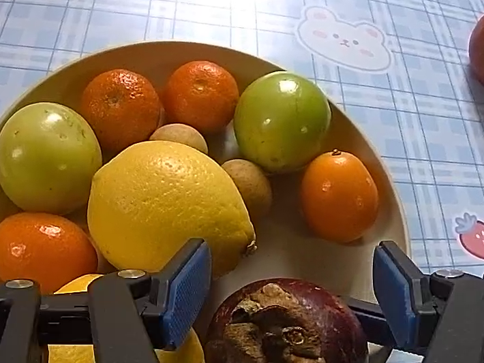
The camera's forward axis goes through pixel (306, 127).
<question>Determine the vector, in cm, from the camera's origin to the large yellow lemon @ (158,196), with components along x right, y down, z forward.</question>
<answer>(-4.5, 2.1, 16.0)</answer>
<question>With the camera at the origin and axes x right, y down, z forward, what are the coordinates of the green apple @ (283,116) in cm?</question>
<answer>(-0.6, -0.5, 20.2)</answer>
